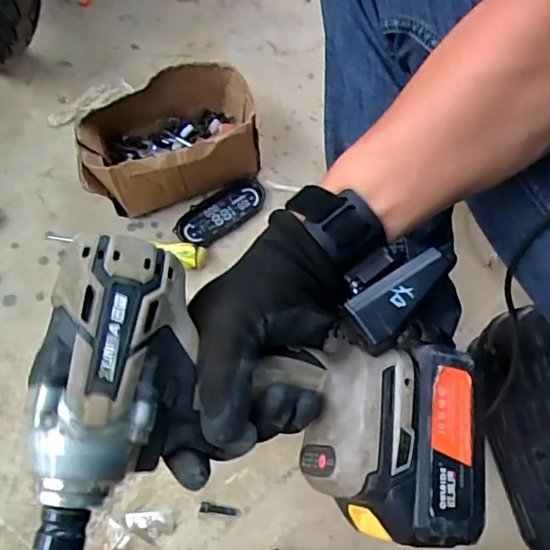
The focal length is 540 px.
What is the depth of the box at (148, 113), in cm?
69.5
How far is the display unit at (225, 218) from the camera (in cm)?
70.1
